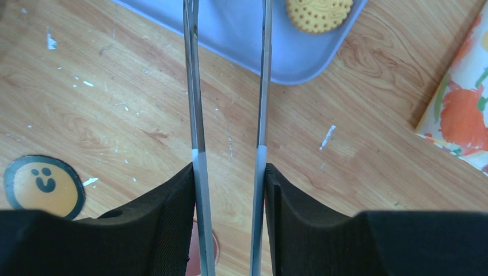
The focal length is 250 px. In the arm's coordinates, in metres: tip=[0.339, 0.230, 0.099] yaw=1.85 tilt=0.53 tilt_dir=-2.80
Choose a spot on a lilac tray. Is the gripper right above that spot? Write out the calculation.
Lilac tray: pixel (229, 17)
Where the gripper would land: (238, 128)
Offset right in the image ≈ -0.007 m
Offset up in the image ≈ 0.092 m
Image right, in the arm's axes = (cos(yaw), sin(yaw)) = (cos(1.85), sin(1.85)) = (-0.276, 0.961)
Image up, in the arm's axes = (-sin(yaw), cos(yaw)) = (-0.961, -0.276)
Move = offset right × image right + offset up × image up = -0.007 × (-0.276, 0.961) + 0.092 × (-0.961, -0.276) = (-0.086, -0.032) m
Target = tip + move = (0.339, 0.230) + (-0.086, -0.032) = (0.253, 0.198) m
Distance to move = √((-0.086)² + (-0.032)²) = 0.092 m
Lined up (within 0.02 m)? 0.092 ≥ 0.02, so no
